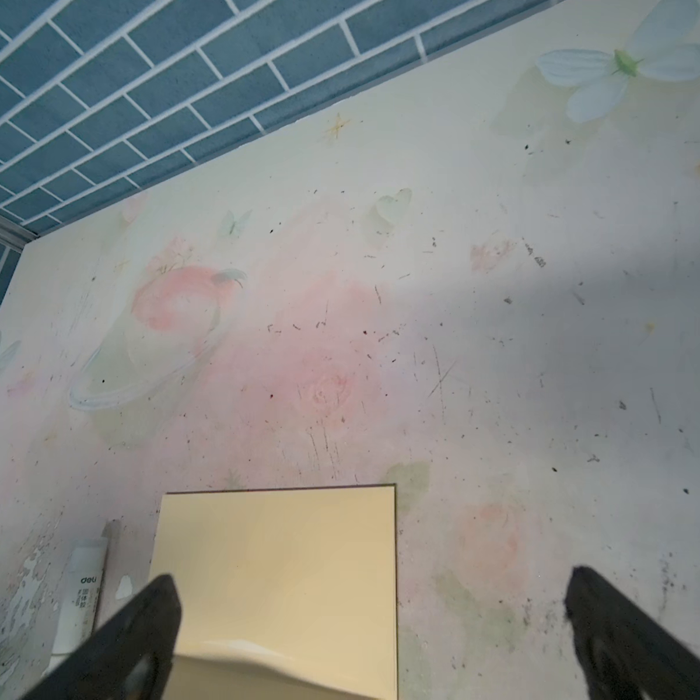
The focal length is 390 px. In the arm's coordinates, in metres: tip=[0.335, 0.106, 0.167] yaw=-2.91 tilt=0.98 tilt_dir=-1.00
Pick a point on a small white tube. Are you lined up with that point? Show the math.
Small white tube: pixel (87, 557)
Spot straight below the gripper: (489, 573)
Offset right in the image ≈ -0.342 m
Offset up in the image ≈ 0.011 m
Image right, in the arm's axes = (cos(yaw), sin(yaw)) = (cos(-2.91), sin(-2.91)) = (-0.973, -0.230)
Image up, in the arm's axes = (-sin(yaw), cos(yaw)) = (0.230, -0.973)
Move = offset right × image right + offset up × image up = -0.342 × (-0.973, -0.230) + 0.011 × (0.230, -0.973) = (0.335, 0.068) m
Target = tip + move = (0.335, 0.106) + (0.335, 0.068) = (0.670, 0.174) m
Length of the move = √(0.335² + 0.068²) = 0.342 m
Lined up (within 0.02 m)? 0.342 ≥ 0.02, so no
